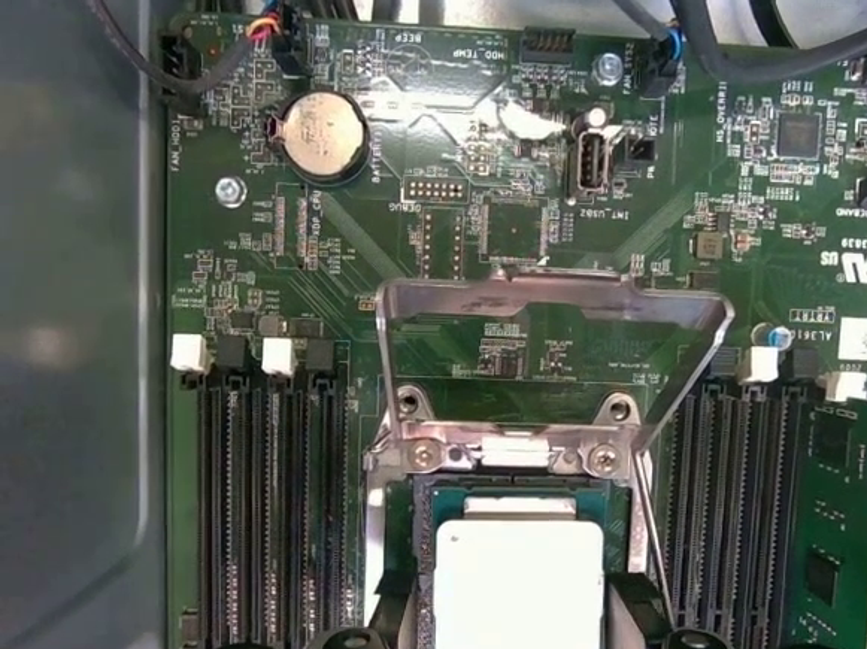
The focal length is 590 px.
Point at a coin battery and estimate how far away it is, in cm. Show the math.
Position in the image: (324, 132)
Opposite edges: (292, 101), (357, 172)
Size in pixels = √((357 − 292)² + (172 − 101)²) = 96 px
Real size ≈ 2.3 cm
Distance = focal length × real size / size in pixels = 590 × 2.3 / 96 = 14.1 cm
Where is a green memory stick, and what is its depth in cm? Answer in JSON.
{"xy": [843, 521], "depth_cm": 14.1}
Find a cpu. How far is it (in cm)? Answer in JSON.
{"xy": [518, 596], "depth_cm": 14.9}
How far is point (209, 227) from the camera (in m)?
0.151
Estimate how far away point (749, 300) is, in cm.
15.9
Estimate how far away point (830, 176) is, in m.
0.157
